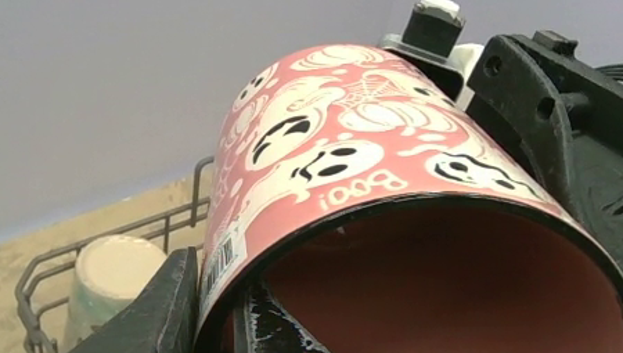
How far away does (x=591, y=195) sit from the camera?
18.5cm

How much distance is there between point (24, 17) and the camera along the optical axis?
55.8 cm

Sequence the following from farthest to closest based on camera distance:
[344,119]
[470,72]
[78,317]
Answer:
[78,317] > [470,72] > [344,119]

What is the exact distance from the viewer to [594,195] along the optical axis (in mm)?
185

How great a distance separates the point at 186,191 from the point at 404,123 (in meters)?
0.707

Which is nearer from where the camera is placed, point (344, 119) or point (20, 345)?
point (344, 119)

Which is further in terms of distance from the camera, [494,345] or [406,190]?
[494,345]

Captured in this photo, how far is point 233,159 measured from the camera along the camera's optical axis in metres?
0.153

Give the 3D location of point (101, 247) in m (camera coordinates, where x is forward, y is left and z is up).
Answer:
(0.463, 0.168, -0.056)

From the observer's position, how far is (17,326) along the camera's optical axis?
0.585 metres

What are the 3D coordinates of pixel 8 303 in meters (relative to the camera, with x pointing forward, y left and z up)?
(0.602, 0.320, -0.135)

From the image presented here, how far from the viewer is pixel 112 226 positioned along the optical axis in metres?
0.727

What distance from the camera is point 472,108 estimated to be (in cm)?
24.1

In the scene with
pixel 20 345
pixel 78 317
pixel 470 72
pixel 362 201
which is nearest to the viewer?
pixel 362 201

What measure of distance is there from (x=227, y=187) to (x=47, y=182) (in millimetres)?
618

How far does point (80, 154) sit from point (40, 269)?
14.3 cm

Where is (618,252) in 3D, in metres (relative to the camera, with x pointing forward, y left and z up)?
(0.165, -0.079, -0.020)

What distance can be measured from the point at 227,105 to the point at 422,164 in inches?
29.21

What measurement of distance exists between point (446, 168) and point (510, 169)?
1.8 cm

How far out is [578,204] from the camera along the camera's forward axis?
17.6cm

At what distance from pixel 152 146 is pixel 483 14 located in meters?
0.501

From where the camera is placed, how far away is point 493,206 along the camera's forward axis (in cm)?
10.6
